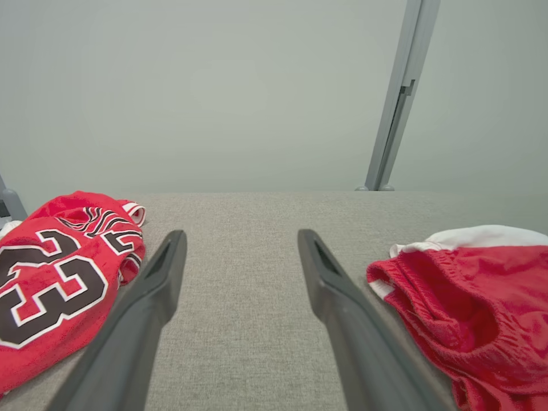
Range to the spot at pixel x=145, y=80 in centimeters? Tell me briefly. 59.5 cm from the camera.
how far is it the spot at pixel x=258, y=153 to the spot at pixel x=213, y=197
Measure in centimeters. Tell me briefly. Close to 30.5 cm.
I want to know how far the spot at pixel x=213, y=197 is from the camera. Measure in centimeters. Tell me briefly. The camera is 42.7 cm from the spot at pixel x=213, y=197.
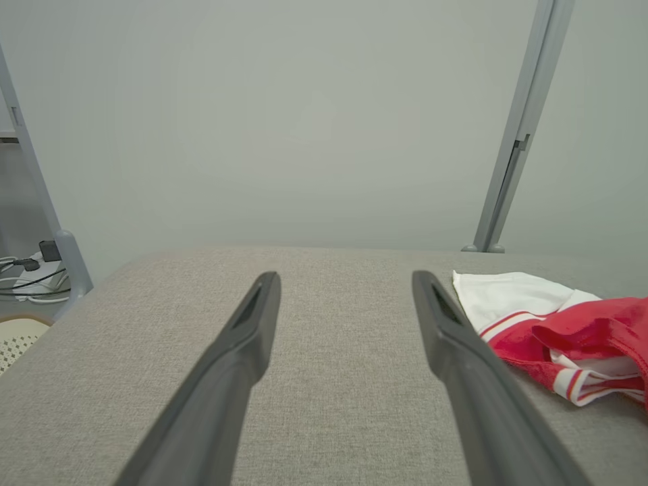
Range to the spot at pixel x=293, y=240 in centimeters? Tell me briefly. 78.9 cm from the camera.
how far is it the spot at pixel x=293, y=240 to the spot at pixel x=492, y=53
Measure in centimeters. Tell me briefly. Close to 55.4 cm.
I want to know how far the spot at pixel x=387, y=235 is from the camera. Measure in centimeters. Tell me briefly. The camera is 77.6 cm from the spot at pixel x=387, y=235.
